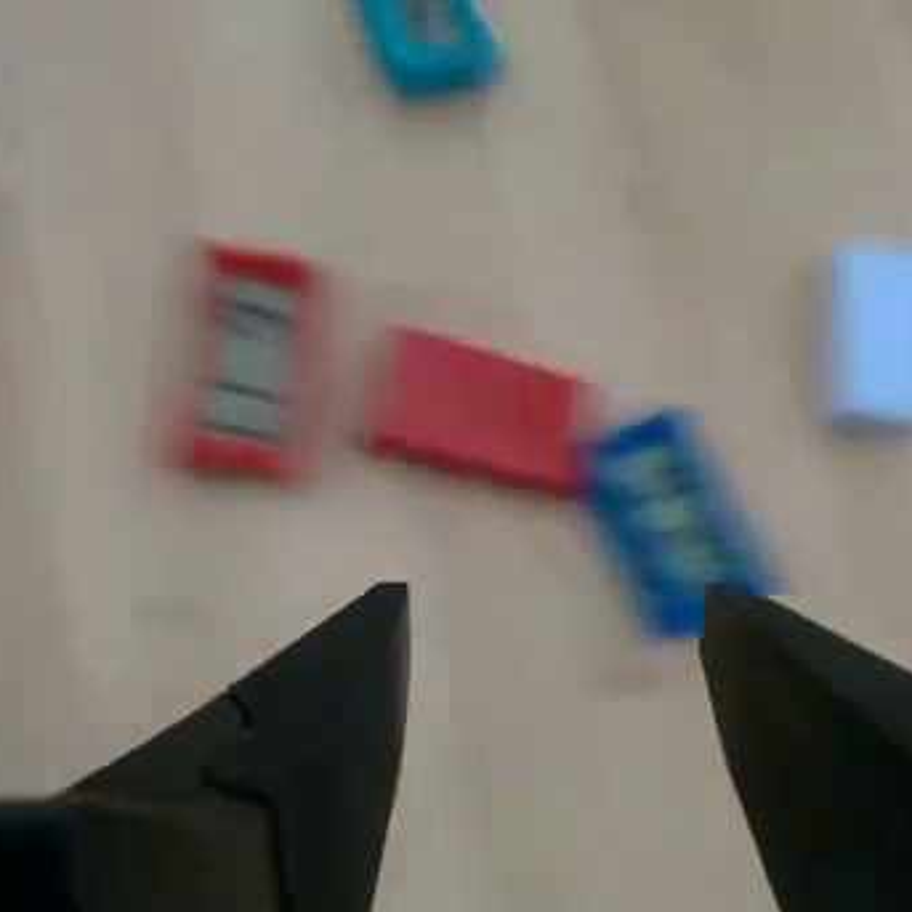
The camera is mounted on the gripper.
<question>how long is the thing, the red box @ (x=482, y=413)
Answer in a sentence.</question>
<answer>I make the red box @ (x=482, y=413) about 2in.</answer>
<question>teleop here, will the red box @ (x=482, y=413) fit between the pads at 3in open? Reply YES or NO.</question>
<answer>YES</answer>
<question>Find the distance between the light blue block @ (x=884, y=315) and the camera. Answer in a sentence.</question>
<answer>It's roughly 11in from the lens.</answer>
